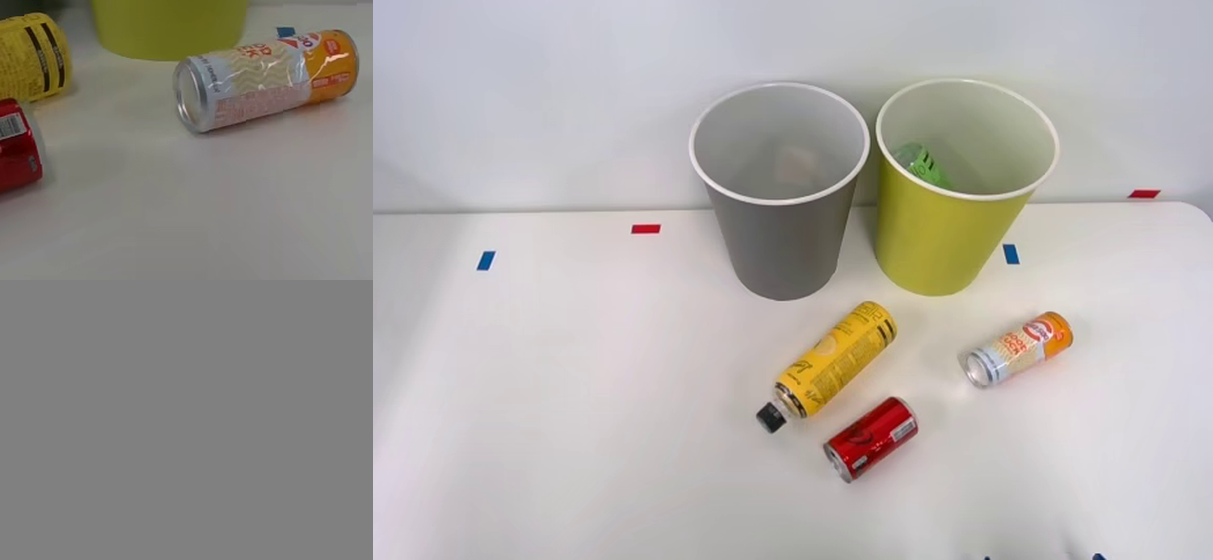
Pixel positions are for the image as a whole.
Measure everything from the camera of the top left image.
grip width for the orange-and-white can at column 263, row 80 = 5 centimetres
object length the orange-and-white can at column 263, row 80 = 14 centimetres
